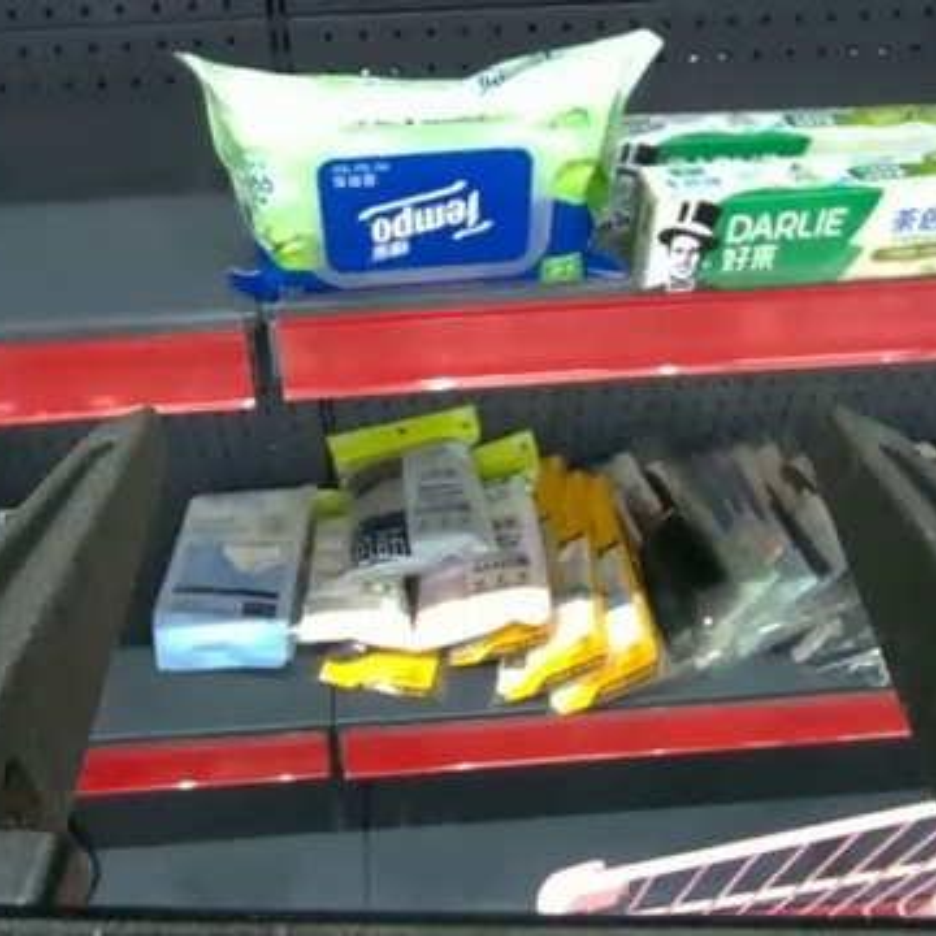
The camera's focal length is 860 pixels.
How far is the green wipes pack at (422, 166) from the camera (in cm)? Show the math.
Actual span ≈ 16.8 cm
Endpoints: (233, 176), (615, 156)
Span in the image = √((615 − 233)² + (176 − 156)²) = 383 px
Depth = focal length × actual span ÷ span in the image = 860 × 16.8 ÷ 383 = 37.7 cm
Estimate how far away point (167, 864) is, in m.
1.05
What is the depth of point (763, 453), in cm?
90.5
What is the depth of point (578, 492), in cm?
87.0
